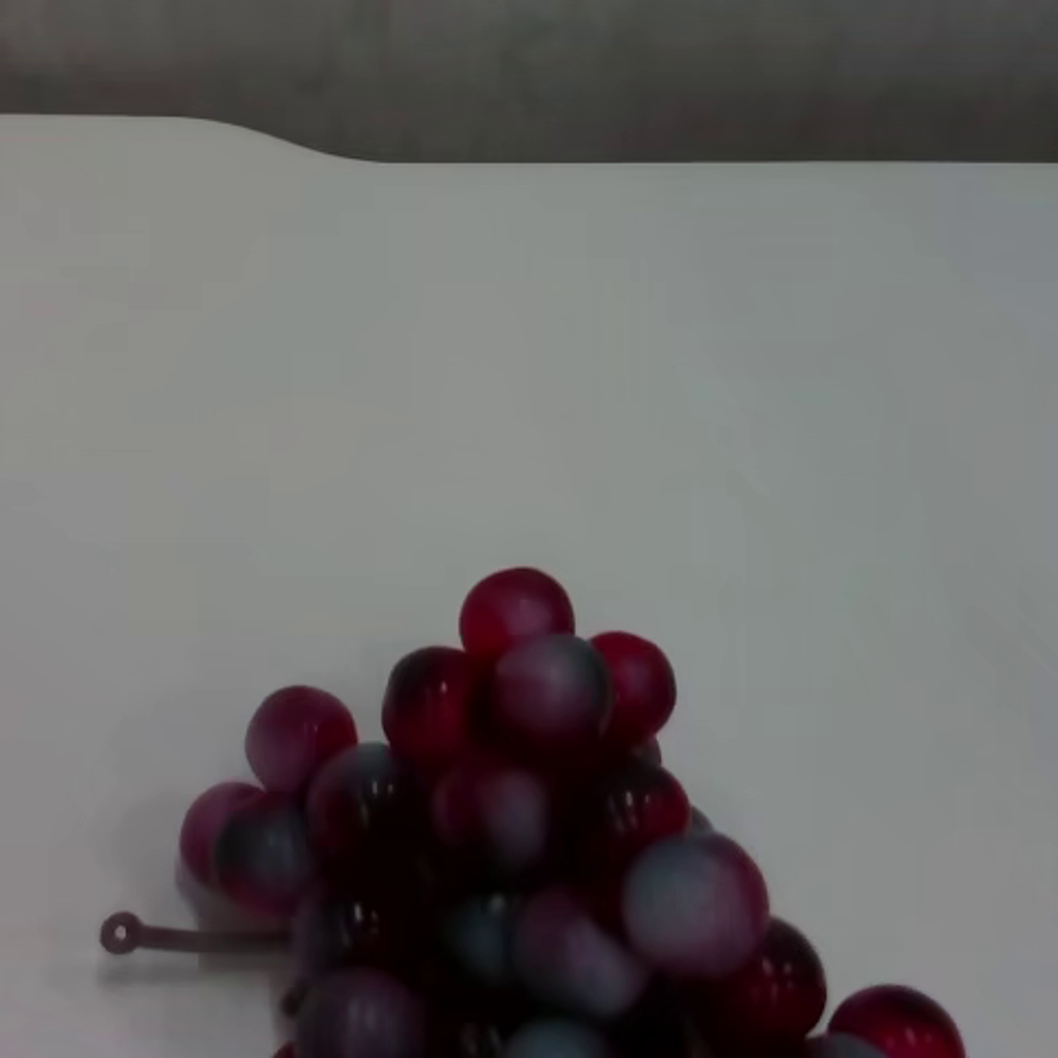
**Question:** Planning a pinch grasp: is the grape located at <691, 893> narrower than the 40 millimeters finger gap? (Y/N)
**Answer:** Y

